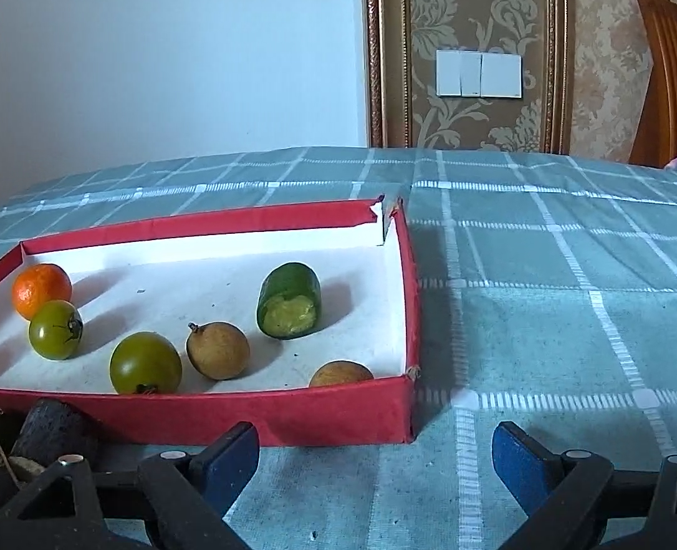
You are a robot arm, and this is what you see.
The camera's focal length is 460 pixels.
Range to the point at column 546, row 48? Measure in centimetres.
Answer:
~78.5 cm
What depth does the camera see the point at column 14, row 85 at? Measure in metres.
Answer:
~0.783 m
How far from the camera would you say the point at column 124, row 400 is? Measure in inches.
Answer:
~6.4 in
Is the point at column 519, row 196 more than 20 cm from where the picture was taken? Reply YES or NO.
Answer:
YES
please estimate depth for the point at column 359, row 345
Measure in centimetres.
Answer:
~23.4 cm
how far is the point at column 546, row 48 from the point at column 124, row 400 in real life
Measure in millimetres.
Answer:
~938 mm
